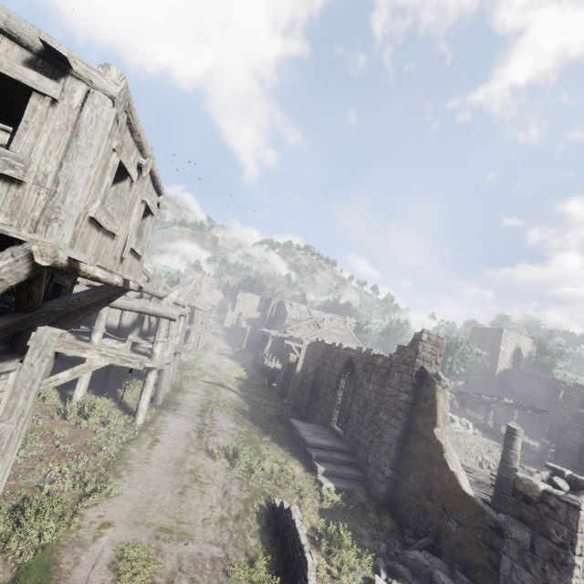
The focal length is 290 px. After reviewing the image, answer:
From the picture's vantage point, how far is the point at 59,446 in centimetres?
904

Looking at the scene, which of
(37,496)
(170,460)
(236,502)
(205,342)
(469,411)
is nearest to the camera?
(37,496)

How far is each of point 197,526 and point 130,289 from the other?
251 inches

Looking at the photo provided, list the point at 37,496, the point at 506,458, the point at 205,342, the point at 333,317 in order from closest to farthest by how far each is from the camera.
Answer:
the point at 37,496
the point at 506,458
the point at 205,342
the point at 333,317

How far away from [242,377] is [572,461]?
1026 inches

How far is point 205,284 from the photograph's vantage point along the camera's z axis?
55656mm

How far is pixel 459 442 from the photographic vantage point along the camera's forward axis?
69.6 ft

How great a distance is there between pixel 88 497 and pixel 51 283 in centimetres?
596

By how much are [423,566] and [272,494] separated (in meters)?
4.74

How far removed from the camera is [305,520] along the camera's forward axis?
877 cm

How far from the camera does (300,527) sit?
7.30m

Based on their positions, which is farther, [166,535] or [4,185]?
[166,535]

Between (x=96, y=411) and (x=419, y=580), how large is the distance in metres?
11.9

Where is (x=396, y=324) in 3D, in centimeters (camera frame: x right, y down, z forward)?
(1539, 477, 4300)

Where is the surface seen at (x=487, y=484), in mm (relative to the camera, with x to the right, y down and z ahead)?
(8347, 8231, 12453)

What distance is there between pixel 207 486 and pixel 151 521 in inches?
83.8

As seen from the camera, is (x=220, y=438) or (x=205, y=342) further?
(x=205, y=342)

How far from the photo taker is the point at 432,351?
11953 millimetres

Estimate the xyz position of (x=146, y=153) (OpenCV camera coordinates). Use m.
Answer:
(-3.22, -3.06, 6.47)

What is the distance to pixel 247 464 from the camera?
1101 centimetres

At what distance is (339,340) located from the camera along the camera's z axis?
1259 inches

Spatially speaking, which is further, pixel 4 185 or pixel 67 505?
pixel 67 505

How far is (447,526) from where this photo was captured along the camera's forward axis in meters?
8.74
